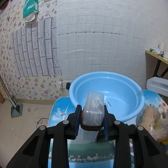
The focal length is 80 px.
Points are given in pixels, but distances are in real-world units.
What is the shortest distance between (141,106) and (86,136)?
18.6cm

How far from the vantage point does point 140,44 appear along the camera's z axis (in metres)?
0.58

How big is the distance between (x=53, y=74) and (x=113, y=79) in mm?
642

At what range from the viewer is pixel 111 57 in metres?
0.68

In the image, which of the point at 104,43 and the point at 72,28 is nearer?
the point at 72,28

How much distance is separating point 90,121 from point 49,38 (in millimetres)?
740

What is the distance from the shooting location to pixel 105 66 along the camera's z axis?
73.7 cm

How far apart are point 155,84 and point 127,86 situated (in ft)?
0.50

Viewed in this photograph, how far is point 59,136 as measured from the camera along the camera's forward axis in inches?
2.18

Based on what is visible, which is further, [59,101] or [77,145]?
[59,101]

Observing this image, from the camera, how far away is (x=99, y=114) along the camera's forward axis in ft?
0.29

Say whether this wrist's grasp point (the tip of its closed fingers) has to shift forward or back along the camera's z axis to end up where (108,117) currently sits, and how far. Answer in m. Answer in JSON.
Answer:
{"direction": "back", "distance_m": 0.045}

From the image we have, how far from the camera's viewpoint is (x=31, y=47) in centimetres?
60.6

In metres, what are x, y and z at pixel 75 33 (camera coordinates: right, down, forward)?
(-0.080, -0.424, 0.566)

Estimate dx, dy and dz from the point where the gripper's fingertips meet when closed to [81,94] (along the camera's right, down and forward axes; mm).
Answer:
(-20, 1, 176)

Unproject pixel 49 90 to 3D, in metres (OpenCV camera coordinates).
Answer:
(-0.432, 0.080, 0.912)

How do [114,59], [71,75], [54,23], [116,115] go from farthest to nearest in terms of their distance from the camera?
[71,75], [114,59], [54,23], [116,115]

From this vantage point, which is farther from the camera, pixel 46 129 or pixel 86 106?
pixel 86 106

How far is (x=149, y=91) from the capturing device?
35.0 cm

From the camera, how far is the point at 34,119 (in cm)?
83.1

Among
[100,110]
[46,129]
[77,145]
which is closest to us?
[46,129]

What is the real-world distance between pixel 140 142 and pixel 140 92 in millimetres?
232

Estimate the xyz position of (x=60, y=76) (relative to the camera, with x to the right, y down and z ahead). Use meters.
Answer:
(-0.244, -0.079, 0.801)

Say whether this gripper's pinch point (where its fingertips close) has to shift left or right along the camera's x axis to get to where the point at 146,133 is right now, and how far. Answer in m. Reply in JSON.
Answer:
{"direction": "right", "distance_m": 0.047}

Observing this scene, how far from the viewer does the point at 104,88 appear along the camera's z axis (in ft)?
1.17

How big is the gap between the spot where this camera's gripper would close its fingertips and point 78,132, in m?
0.15

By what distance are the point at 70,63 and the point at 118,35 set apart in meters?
0.51
